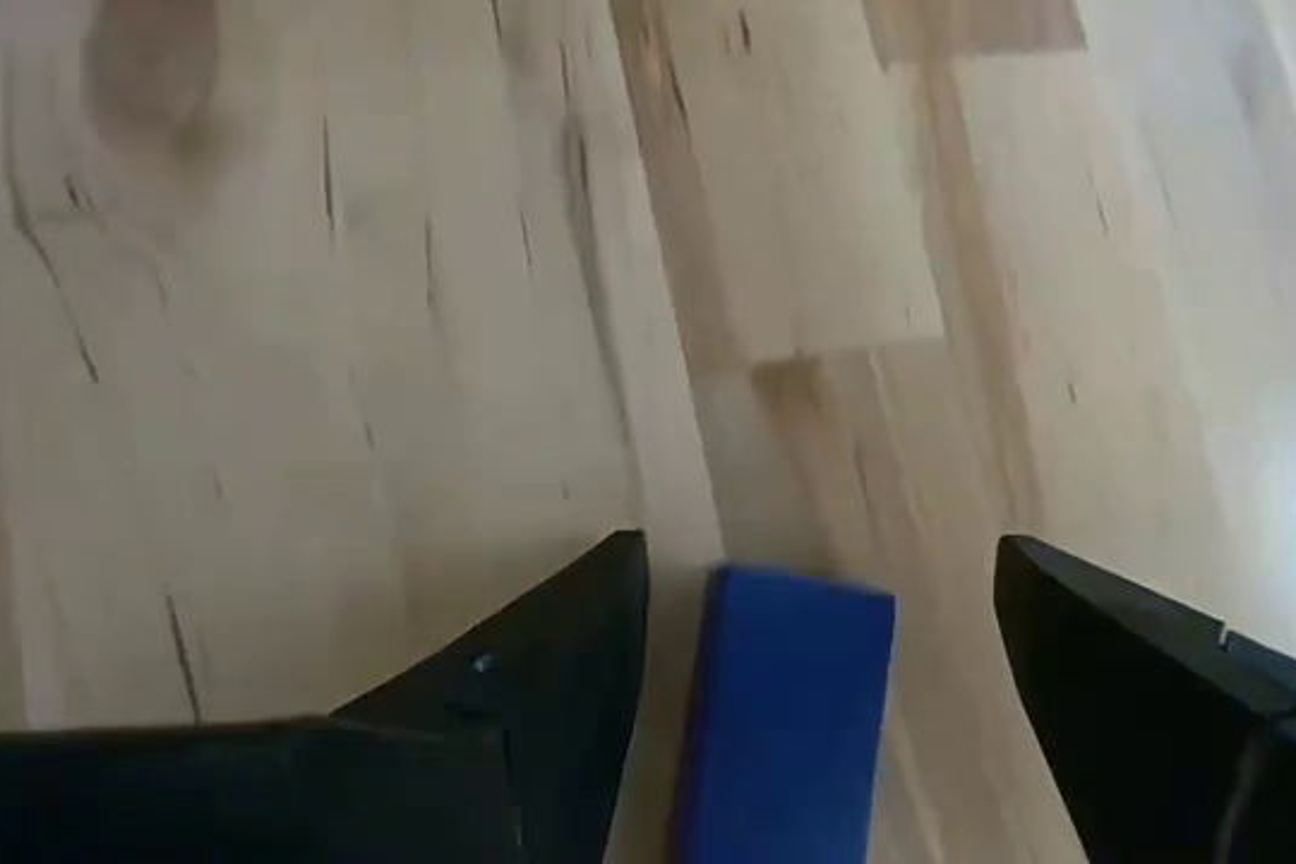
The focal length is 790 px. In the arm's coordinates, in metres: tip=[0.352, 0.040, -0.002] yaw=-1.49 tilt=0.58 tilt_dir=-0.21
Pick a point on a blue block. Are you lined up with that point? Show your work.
Blue block: pixel (781, 757)
Going straight down, the gripper lands at: (826, 566)
Error right in the image ≈ -0.010 m
Error up in the image ≈ -0.023 m
Image right, in the arm's axes = (cos(yaw), sin(yaw)) = (cos(-1.49), sin(-1.49)) = (0.081, -0.997)
Image up, in the arm's axes = (-sin(yaw), cos(yaw)) = (0.997, 0.081)
Move = error right * image right + error up * image up = -0.010 * (0.081, -0.997) + (-0.023) * (0.997, 0.081) = (-0.024, 0.008) m
Target = tip + move = (0.352, 0.040) + (-0.024, 0.008) = (0.328, 0.048) m
Length of the move = sqrt((-0.024)^2 + 0.008^2) = 0.025 m
Lined up (within 0.02 m)? 0.025 >= 0.02, so no
